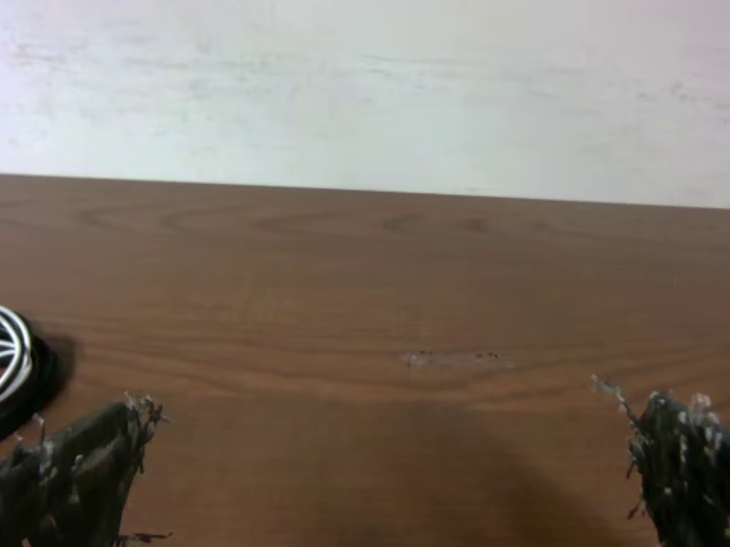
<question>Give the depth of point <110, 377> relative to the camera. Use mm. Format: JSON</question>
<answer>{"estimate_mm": 337}</answer>
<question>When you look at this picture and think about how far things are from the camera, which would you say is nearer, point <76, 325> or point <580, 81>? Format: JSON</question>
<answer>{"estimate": "point <76, 325>"}</answer>
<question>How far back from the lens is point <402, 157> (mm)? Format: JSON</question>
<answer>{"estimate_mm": 593}</answer>
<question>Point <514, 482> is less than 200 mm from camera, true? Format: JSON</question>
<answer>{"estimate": false}</answer>
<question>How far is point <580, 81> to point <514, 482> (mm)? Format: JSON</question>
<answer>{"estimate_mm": 450}</answer>
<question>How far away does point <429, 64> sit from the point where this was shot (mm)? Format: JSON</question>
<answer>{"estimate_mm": 536}</answer>
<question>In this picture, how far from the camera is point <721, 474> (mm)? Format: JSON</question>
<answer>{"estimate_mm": 70}</answer>
